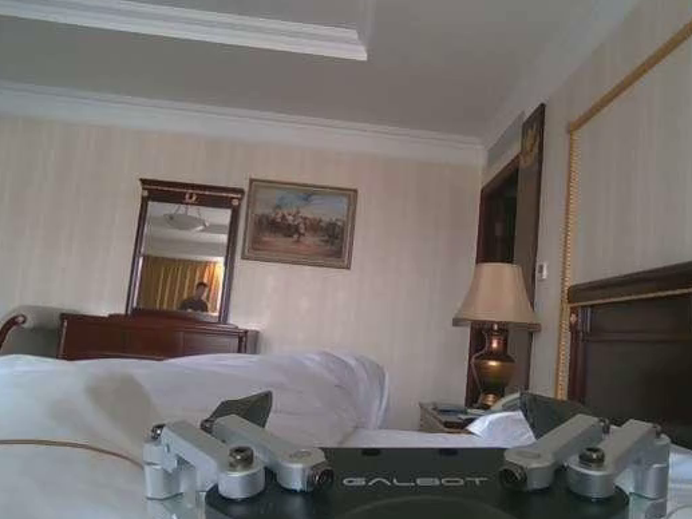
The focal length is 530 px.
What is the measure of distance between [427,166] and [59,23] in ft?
7.822

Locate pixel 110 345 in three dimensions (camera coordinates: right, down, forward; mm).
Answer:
(-1397, 516, 3158)

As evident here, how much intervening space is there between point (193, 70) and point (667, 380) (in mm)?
3017

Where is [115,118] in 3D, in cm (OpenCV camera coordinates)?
(-161.8, -99.4, 380.6)

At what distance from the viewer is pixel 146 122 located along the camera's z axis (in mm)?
3809

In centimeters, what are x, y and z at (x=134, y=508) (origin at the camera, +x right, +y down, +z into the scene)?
(-12.2, 14.5, 30.2)

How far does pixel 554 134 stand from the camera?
254.9cm

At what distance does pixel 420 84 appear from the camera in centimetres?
318.1

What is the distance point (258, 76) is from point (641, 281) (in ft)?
8.351

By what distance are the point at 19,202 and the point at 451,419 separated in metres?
3.289

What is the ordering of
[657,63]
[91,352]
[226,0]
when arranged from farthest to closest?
[91,352] > [226,0] > [657,63]

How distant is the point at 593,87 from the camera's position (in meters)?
2.190

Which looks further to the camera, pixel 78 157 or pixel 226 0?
pixel 78 157

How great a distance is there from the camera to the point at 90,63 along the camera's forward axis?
336.1 centimetres

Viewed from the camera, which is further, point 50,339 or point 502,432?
point 50,339

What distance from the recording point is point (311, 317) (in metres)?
3.641

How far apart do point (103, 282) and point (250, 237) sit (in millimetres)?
1038

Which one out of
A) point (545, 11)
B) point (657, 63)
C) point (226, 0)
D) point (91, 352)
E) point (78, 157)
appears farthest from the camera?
point (78, 157)

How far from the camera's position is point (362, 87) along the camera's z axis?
3.293 m

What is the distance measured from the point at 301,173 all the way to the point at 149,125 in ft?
3.698

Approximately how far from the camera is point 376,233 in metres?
3.738

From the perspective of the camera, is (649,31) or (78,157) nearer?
(649,31)

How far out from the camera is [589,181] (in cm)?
212.9
